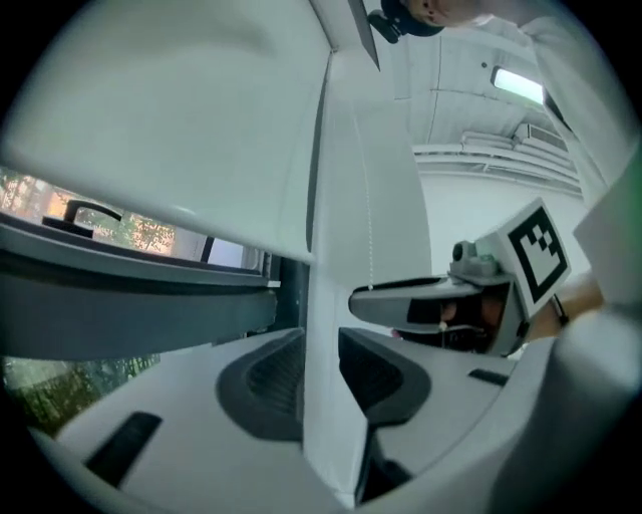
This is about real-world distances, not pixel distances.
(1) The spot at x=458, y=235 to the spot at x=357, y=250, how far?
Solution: 1.89 m
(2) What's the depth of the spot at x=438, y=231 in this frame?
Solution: 1.47 m
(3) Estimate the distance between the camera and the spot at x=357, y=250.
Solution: 0.28 m
